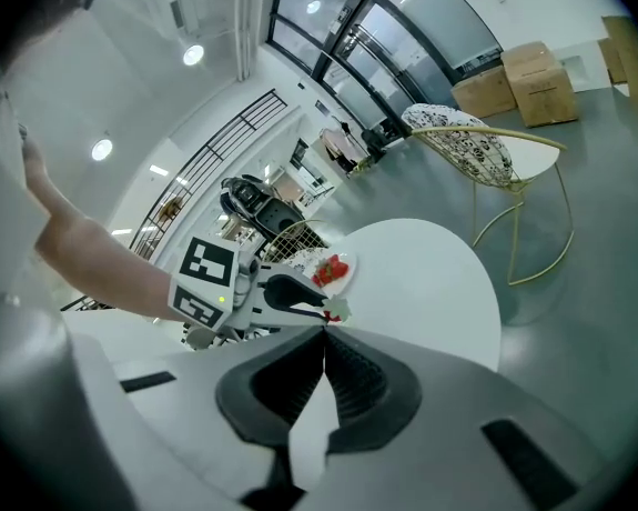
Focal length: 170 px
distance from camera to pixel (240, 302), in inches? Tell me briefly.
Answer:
Relative to the camera, pixel (240, 302) sits at a depth of 6.8 in.
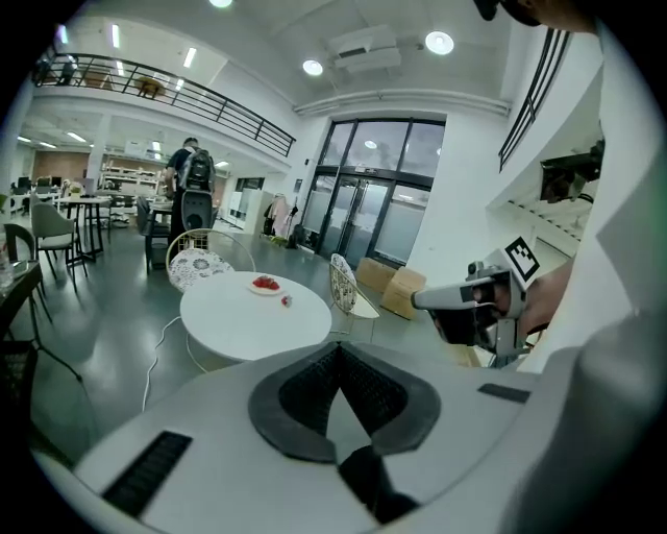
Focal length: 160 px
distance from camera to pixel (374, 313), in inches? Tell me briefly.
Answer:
Relative to the camera, pixel (374, 313) sits at a depth of 41.8 in.
